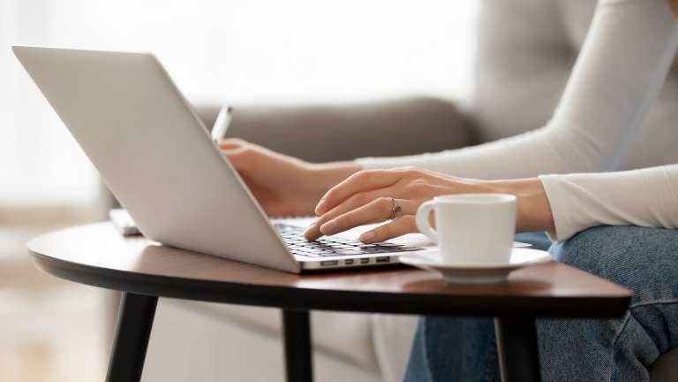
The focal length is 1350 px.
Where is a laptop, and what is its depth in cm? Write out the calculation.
Pixel: (175, 163)
Endpoints: (16, 46), (376, 265)
Span in the image = √((376 − 16)² + (265 − 46)²) = 421 px
Physical span ≈ 43.0 cm
Depth = focal length × physical span / span in the image = 1350 × 43.0 / 421 = 137.9 cm
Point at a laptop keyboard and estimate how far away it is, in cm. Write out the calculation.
Pixel: (334, 244)
Endpoints: (282, 239), (420, 249)
Span in the image = √((420 − 282)² + (249 − 239)²) = 138 px
Physical span ≈ 14.6 cm
Depth = focal length × physical span / span in the image = 1350 × 14.6 / 138 = 142.8 cm
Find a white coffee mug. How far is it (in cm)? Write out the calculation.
Pixel: (471, 227)
Endpoints: (417, 221), (515, 232)
Span in the image = √((515 − 417)² + (232 − 221)²) = 99 px
Physical span ≈ 8.8 cm
Depth = focal length × physical span / span in the image = 1350 × 8.8 / 99 = 120.0 cm
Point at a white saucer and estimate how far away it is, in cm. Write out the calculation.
Pixel: (478, 269)
Endpoints: (402, 262), (552, 260)
Span in the image = √((552 − 402)² + (262 − 260)²) = 150 px
Physical span ≈ 13.4 cm
Depth = focal length × physical span / span in the image = 1350 × 13.4 / 150 = 120.6 cm
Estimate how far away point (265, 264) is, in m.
1.330
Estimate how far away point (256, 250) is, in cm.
132.2
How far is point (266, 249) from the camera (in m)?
1.306
